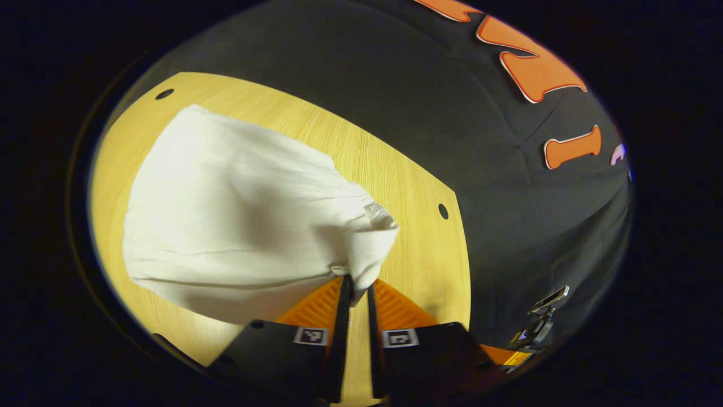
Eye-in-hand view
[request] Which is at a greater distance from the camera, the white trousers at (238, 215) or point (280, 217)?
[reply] point (280, 217)
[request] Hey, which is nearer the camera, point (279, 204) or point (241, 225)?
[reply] point (241, 225)
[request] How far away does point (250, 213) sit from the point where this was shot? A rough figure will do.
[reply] 130 mm
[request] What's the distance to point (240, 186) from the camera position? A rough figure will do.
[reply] 135 mm
